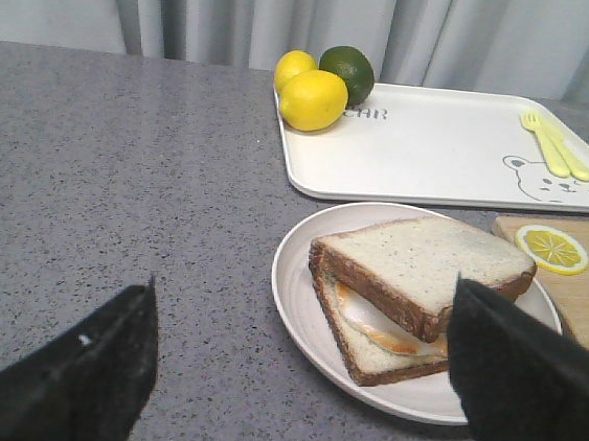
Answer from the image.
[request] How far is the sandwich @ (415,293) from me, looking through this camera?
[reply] 304 millimetres
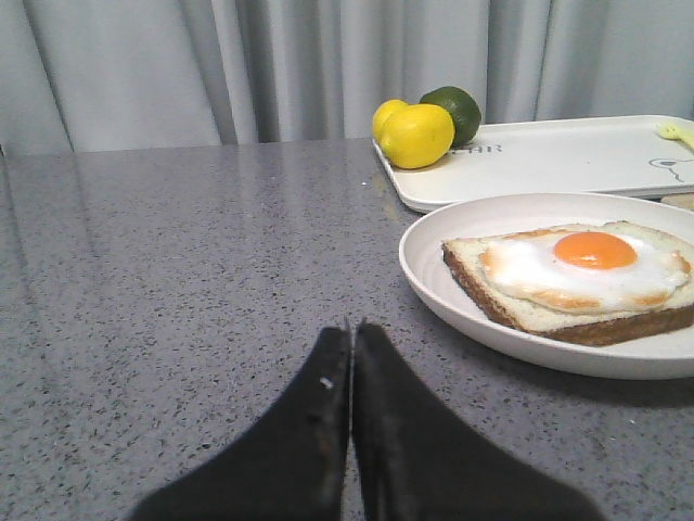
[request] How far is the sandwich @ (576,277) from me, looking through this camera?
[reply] 268 millimetres
